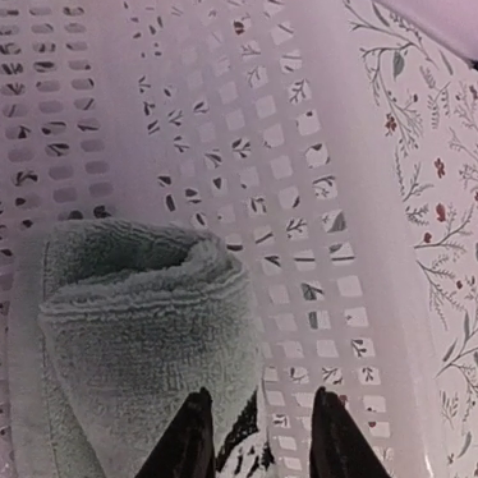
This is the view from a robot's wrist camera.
To protect a centred gripper from the green towel at column 133, row 316, on which side should a bumper pad go, left or right?
a) left
b) right
a)
After a left-right mirror of this image, would the part of the green towel at column 133, row 316 sit in the left or right half?
a) left
b) right
b)
